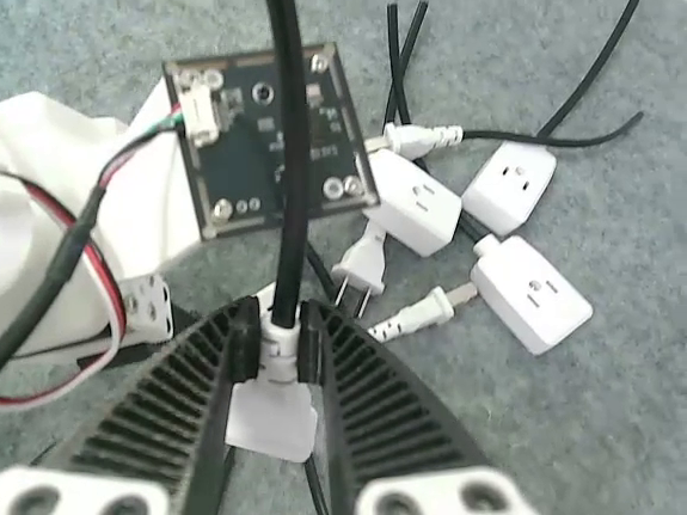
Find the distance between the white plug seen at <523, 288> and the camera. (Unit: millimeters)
247
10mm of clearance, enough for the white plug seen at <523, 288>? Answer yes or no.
No.
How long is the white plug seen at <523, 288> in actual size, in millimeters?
56
